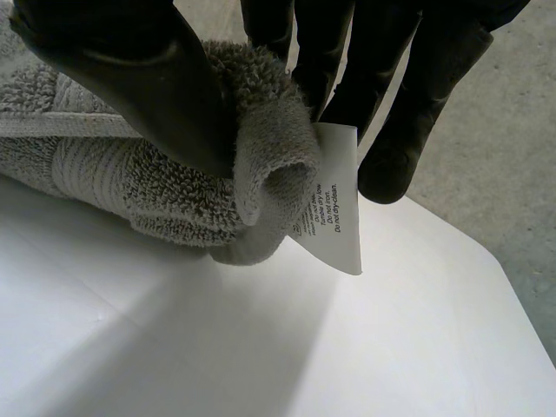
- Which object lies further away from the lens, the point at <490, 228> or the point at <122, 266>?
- the point at <490, 228>
